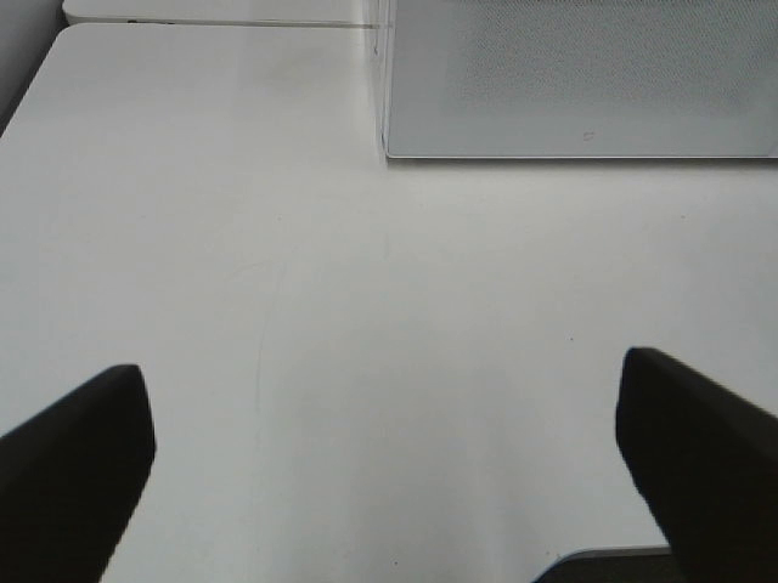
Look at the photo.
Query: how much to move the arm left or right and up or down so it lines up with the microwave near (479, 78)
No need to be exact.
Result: 8 centimetres right, 4 centimetres up
